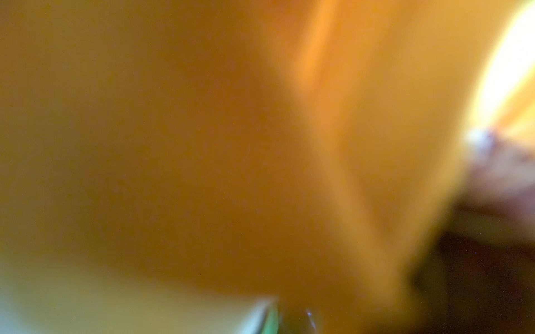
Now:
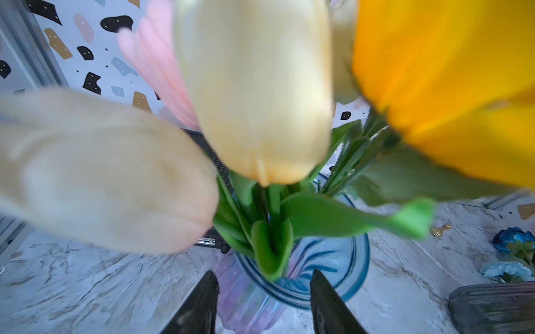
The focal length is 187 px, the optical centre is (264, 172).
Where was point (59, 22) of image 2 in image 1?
out of view
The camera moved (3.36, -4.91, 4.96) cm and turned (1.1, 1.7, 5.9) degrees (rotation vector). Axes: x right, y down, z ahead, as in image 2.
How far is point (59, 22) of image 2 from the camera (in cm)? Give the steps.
Same point in image 1: out of view, so can't triangulate
Estimated depth ≈ 27.0 cm
